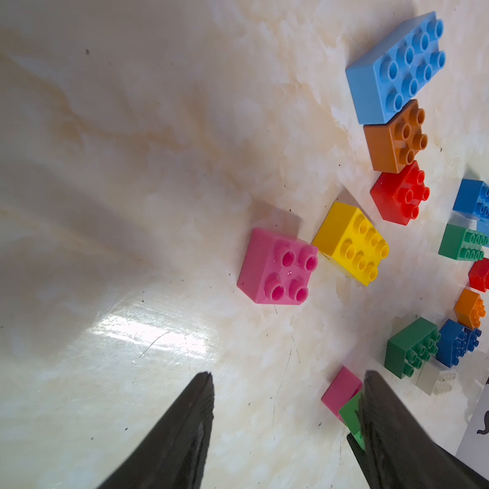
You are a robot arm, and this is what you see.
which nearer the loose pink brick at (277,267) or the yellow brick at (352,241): The loose pink brick.
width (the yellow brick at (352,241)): 0.030 meters.
